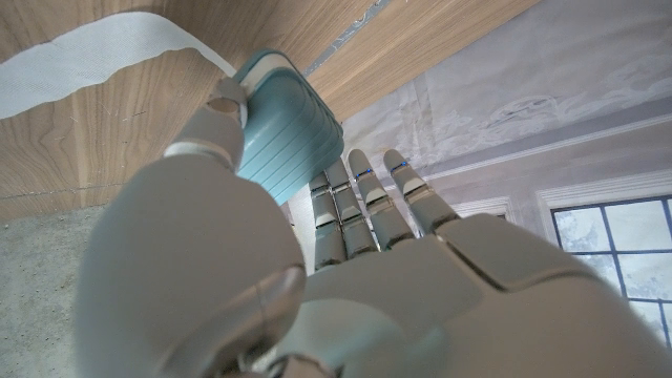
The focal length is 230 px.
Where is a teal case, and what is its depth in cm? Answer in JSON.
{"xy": [292, 131], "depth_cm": 12.1}
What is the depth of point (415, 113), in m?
0.52
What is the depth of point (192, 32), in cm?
22.9
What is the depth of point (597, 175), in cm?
34.7
